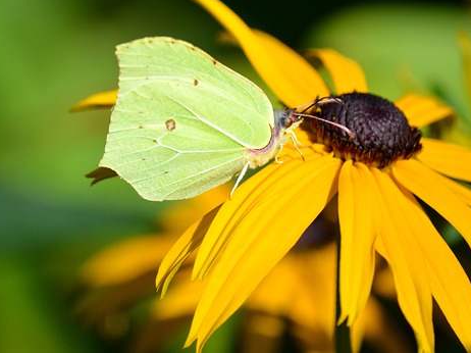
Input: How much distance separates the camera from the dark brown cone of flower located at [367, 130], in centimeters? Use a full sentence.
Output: The dark brown cone of flower located at [367, 130] appears at a camera distance of 19.9 centimeters.
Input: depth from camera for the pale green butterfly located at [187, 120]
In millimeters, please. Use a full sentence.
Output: The range from the camera to the pale green butterfly located at [187, 120] is 206 millimeters.
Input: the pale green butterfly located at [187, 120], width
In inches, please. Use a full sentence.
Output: The breadth of the pale green butterfly located at [187, 120] is about 1.2 inches.
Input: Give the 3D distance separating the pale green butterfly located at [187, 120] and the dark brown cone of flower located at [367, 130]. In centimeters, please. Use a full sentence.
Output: The segment joining the pale green butterfly located at [187, 120] and the dark brown cone of flower located at [367, 130] has a length of 3.0 centimeters.
